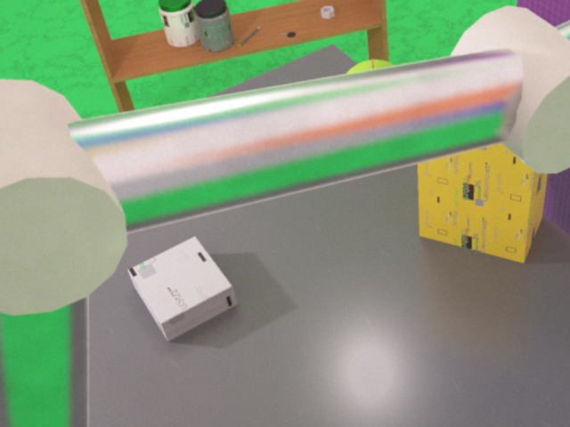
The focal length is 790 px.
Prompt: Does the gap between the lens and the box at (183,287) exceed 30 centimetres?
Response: yes

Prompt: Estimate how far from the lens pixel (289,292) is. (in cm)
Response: 74.4 centimetres

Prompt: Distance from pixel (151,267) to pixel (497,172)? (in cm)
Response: 33.2 centimetres

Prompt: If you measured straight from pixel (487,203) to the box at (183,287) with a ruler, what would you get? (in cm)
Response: 28.8 centimetres

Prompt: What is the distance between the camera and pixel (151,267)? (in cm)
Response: 75.5 centimetres

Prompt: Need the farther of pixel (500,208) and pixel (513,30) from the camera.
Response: pixel (500,208)

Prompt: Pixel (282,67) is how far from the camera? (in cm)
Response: 101.8 centimetres

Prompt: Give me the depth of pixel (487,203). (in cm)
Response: 69.9 centimetres

